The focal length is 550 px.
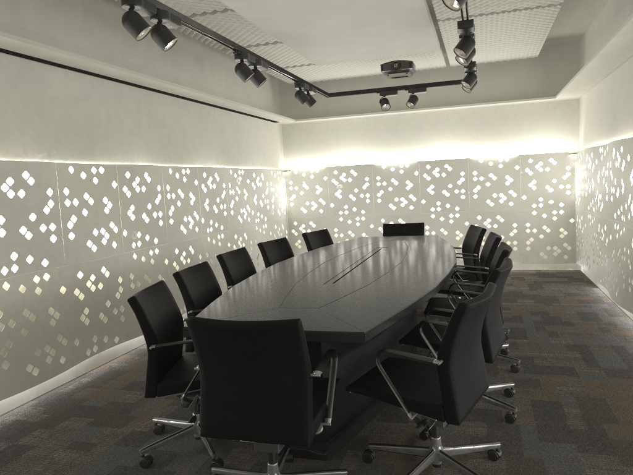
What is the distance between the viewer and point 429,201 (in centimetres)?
688

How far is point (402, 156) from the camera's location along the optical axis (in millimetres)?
7053

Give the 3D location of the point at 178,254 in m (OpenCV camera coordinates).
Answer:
(-1.19, 0.15, 4.74)

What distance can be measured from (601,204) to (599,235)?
12.4 inches

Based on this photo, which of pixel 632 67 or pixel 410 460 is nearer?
pixel 410 460

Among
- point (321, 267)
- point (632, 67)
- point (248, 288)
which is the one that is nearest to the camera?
point (248, 288)

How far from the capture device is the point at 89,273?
144 inches

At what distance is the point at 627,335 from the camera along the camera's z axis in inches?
154

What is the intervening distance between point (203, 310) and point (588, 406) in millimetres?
1980

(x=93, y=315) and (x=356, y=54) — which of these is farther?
(x=356, y=54)

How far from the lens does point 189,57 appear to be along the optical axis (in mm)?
5139

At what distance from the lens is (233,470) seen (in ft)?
7.07

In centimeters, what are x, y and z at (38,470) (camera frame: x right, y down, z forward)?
(-122, 103, 241)

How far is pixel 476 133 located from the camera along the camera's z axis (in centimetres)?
676

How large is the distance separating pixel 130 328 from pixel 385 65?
11.5 ft

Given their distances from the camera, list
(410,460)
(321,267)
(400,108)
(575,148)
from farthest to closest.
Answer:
(400,108) → (575,148) → (321,267) → (410,460)

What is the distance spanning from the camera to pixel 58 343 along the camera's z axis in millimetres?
3393

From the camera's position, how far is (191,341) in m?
2.30

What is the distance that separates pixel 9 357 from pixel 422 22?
123 inches

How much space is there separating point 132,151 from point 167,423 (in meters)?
2.36

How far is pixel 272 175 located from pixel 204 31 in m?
3.94

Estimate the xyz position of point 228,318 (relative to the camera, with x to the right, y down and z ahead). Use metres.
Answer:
(-0.36, 0.34, 2.26)

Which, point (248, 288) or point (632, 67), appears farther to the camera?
point (632, 67)
